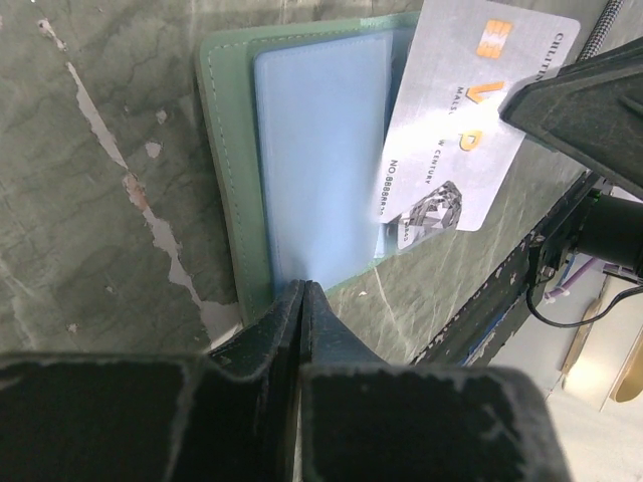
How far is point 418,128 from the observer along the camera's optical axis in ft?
0.48

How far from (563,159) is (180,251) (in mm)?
337

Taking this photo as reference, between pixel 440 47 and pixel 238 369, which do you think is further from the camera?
pixel 440 47

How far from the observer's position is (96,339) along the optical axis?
0.11 meters

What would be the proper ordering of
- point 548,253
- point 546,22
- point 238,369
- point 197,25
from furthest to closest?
point 548,253
point 546,22
point 197,25
point 238,369

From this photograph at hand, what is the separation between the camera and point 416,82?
0.453ft

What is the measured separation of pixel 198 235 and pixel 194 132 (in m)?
0.03

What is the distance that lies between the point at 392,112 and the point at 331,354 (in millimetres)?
99

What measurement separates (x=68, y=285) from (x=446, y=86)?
13.4cm

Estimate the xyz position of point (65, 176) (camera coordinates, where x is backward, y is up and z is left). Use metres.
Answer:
(-0.091, 0.016, 0.060)

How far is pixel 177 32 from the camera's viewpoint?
9.7 centimetres

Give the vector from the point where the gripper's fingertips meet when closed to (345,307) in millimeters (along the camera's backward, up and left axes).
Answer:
(-37, -12, -10)

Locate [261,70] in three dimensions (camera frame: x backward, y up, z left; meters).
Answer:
(-0.103, 0.046, 0.015)

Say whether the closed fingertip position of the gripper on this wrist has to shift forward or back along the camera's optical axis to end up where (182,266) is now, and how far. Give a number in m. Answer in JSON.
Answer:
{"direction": "back", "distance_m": 0.029}

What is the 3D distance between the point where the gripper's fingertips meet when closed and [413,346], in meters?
0.13

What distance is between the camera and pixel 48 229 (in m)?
0.09

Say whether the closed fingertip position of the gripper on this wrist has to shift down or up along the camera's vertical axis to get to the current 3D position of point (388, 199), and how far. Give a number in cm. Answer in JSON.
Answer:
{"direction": "up", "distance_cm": 3.7}

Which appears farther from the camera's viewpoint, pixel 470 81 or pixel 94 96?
pixel 470 81

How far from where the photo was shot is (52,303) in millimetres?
99

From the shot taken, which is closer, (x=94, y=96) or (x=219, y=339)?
(x=94, y=96)

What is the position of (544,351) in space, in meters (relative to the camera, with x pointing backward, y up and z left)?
(-0.568, -0.158, -0.326)

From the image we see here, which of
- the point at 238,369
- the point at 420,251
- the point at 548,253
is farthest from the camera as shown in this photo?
the point at 548,253

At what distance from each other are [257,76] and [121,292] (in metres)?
0.07

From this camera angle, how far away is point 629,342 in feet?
2.44

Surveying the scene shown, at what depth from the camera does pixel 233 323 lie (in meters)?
0.14

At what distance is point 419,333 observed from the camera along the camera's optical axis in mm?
253

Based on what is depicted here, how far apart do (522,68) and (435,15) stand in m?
0.04
